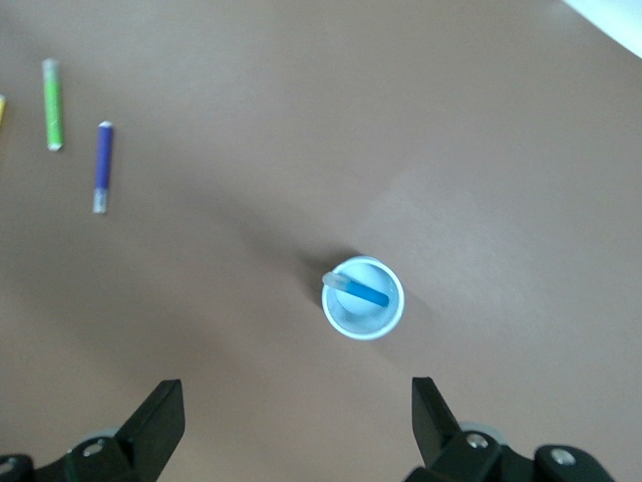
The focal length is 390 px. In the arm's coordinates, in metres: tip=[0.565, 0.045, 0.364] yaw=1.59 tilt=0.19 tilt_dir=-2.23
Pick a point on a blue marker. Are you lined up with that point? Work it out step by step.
Blue marker: pixel (333, 280)
Spot straight below the gripper: (348, 294)
Offset right in the picture ~ -0.014 m
Offset up in the picture ~ 0.018 m
Picture right, in the arm's axes = (cos(yaw), sin(yaw)) = (cos(1.59), sin(1.59)) = (-0.019, 1.000)
Picture up, in the arm's axes = (-sin(yaw), cos(yaw)) = (-1.000, -0.019)
Move = offset right * picture right + offset up * picture up = -0.014 * (-0.019, 1.000) + 0.018 * (-1.000, -0.019) = (-0.018, -0.014) m
New position = tip + move = (0.565, 0.045) + (-0.018, -0.014) = (0.547, 0.031) m
Distance to move = sqrt((-0.018)**2 + (-0.014)**2) = 0.023 m
Lined up (within 0.02 m)? 0.023 >= 0.02, so no
